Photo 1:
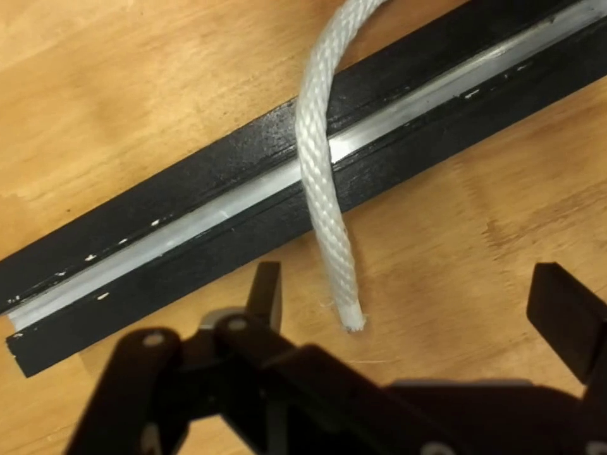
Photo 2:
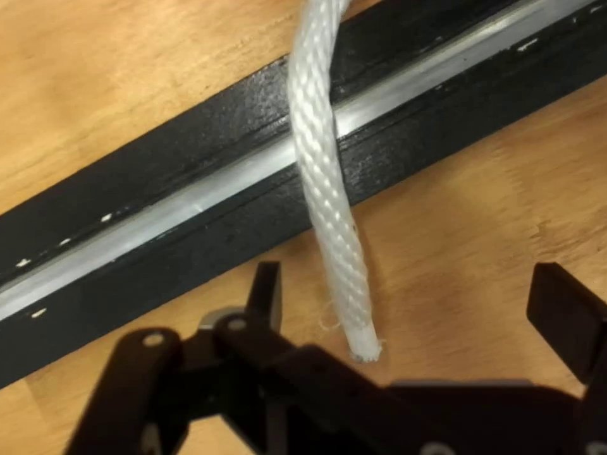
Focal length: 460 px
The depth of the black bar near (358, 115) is 187 millimetres.
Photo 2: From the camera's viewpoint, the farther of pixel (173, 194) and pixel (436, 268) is pixel (436, 268).
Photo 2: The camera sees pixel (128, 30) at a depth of 257 millimetres.
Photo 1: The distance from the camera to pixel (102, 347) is 336 millimetres.
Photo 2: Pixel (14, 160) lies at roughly 269 millimetres from the camera.
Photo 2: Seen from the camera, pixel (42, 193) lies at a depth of 205 millimetres.
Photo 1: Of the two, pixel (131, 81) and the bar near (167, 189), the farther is pixel (131, 81).
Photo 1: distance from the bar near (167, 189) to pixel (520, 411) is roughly 216 millimetres
